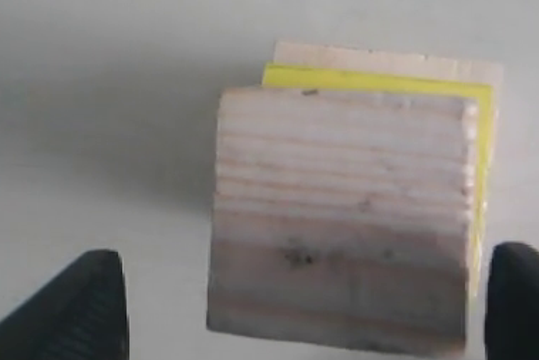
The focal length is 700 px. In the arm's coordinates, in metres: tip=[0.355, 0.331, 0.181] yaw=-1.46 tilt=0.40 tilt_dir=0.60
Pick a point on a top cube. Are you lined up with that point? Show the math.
Top cube: pixel (342, 218)
Spot straight below the gripper: (317, 280)
Gap right in the image ≈ 0.004 m
Gap up in the image ≈ 0.012 m
Image right, in the arm's axes = (cos(yaw), sin(yaw)) = (cos(-1.46), sin(-1.46)) = (0.111, -0.994)
Image up, in the arm's axes = (-sin(yaw), cos(yaw)) = (0.994, 0.111)
Move = gap right * image right + gap up * image up = 0.004 * (0.111, -0.994) + 0.012 * (0.994, 0.111) = (0.012, -0.003) m
Goal = tip + move = (0.355, 0.331) + (0.012, -0.003) = (0.367, 0.328) m
Distance to move = sqrt(0.012^2 + (-0.003)^2) = 0.012 m
Lined up (within 0.02 m)? 0.012 < 0.02, so yes
